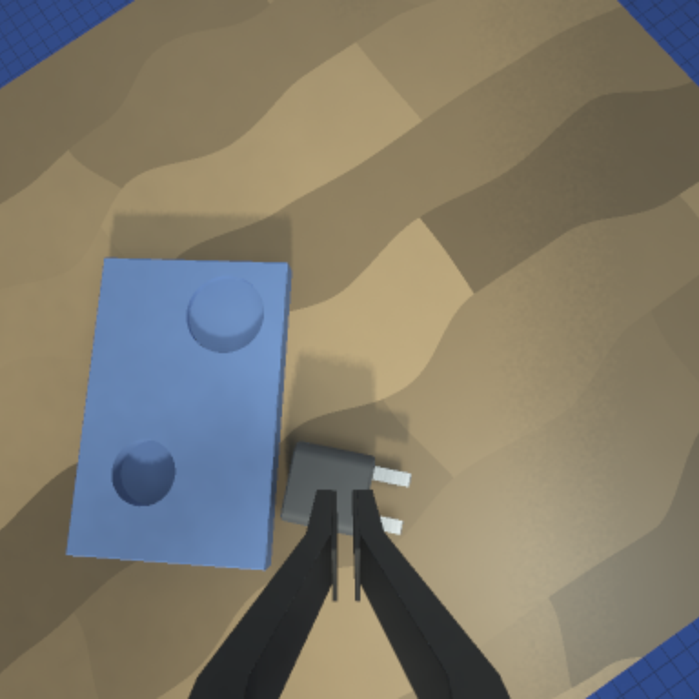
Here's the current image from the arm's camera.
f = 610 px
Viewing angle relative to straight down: 11°
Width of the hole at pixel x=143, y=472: 3 centimeters
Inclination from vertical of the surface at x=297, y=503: 89°
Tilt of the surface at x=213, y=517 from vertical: 90°
